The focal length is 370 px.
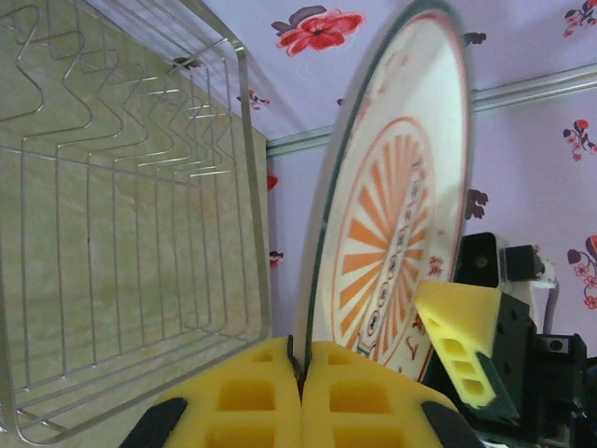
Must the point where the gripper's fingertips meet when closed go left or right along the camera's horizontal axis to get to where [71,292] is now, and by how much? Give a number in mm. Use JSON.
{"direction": "left", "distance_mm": 224}

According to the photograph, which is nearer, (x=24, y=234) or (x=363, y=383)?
(x=363, y=383)

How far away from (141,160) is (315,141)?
40.7cm

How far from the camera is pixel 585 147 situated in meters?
0.602

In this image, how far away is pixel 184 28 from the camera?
0.464 meters

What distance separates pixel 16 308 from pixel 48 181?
120mm

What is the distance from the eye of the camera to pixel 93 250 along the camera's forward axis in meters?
0.385

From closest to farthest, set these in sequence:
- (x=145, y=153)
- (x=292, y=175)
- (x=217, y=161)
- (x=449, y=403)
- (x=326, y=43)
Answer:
(x=449, y=403) → (x=145, y=153) → (x=326, y=43) → (x=217, y=161) → (x=292, y=175)

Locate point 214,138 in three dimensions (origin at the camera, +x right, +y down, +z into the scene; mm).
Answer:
(-141, -142, 613)

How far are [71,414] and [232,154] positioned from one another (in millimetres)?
449

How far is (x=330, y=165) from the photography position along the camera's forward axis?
78 millimetres

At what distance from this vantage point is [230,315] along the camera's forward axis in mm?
598

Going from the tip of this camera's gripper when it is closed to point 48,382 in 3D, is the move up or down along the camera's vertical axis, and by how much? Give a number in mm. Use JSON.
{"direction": "down", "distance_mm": 111}

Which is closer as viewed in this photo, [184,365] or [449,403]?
[449,403]

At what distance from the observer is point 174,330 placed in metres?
0.478

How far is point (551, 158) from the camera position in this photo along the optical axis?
619 millimetres

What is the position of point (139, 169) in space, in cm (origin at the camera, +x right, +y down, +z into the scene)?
(-19.9, -6.8, 45.6)

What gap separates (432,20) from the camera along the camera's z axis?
12.1cm

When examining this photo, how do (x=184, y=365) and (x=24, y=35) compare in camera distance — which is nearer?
(x=24, y=35)

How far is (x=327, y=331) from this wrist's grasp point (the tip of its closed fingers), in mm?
26

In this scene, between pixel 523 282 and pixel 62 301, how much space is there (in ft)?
1.273

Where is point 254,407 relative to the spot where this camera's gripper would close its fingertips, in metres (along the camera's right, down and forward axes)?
(-0.010, 0.006, -0.024)

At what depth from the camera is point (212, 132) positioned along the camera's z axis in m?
0.603

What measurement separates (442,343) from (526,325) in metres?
0.048

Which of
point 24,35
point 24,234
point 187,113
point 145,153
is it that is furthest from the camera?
point 187,113

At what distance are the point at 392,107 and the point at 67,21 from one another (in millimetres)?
420

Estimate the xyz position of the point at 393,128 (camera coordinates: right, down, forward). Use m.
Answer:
(0.035, -0.035, 0.135)
